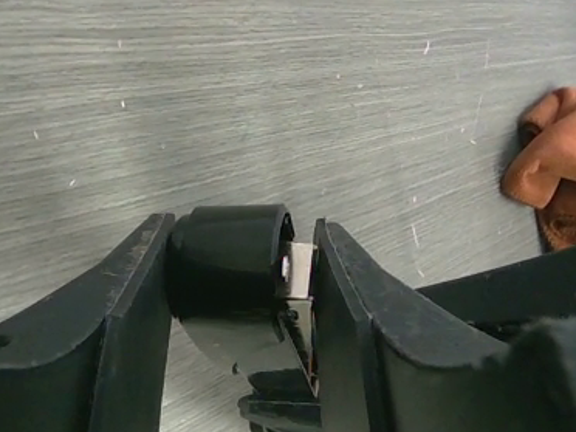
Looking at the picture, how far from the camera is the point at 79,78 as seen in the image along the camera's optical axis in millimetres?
248

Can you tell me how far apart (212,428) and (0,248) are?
0.450ft

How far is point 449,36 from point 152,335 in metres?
0.41

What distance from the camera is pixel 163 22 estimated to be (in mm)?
278

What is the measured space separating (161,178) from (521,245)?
37.1 centimetres

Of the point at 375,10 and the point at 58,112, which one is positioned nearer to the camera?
the point at 58,112

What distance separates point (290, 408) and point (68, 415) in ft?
0.48

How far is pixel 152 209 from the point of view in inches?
10.83

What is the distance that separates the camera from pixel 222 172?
0.30m

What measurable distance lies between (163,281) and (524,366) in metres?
0.09

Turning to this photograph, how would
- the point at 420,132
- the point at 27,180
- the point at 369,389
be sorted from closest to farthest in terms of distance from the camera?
the point at 369,389 < the point at 27,180 < the point at 420,132

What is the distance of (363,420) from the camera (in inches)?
3.23

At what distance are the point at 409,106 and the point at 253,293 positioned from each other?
320 millimetres

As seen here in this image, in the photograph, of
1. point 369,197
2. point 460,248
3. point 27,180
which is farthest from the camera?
point 460,248

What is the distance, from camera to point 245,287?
0.430 feet

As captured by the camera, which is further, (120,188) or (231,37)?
(231,37)

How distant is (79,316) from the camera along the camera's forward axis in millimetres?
84

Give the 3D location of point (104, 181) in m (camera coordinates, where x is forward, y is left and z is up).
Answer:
(0.258, 0.079, 0.015)

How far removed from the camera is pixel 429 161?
1.444 ft

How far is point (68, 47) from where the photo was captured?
245 millimetres

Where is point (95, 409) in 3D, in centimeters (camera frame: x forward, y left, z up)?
(7.2, 2.3, -2.3)

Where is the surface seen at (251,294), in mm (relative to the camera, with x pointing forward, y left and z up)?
(131, 8, -17)

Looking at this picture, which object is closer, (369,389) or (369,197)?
(369,389)
